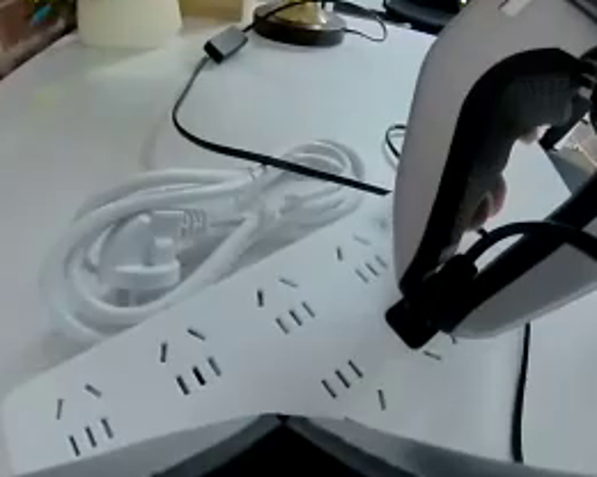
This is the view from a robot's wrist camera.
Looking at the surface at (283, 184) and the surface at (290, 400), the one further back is the surface at (283, 184).
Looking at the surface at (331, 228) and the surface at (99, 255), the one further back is the surface at (331, 228).
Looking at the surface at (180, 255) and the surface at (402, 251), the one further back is the surface at (180, 255).
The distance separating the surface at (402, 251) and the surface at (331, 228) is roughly 5.1 centimetres.
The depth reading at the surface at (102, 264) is 12.6 centimetres.
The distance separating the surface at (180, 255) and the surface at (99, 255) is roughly 3.6 centimetres.
